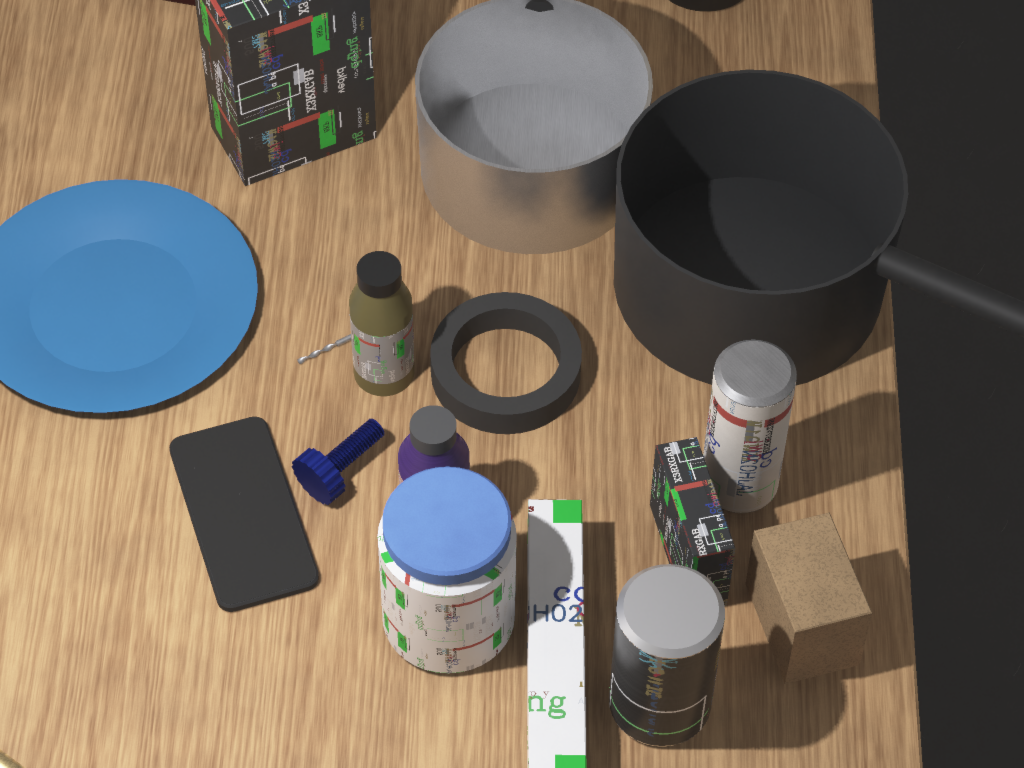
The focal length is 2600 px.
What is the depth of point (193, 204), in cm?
189.1
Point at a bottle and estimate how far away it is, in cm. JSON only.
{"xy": [381, 326], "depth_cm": 174.8}
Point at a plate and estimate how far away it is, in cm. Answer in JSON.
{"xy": [120, 295], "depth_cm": 185.9}
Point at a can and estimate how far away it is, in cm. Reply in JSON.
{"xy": [665, 654], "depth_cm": 156.2}
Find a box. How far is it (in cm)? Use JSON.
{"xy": [691, 513], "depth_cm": 167.4}
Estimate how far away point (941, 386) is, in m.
2.850
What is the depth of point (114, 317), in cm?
184.7
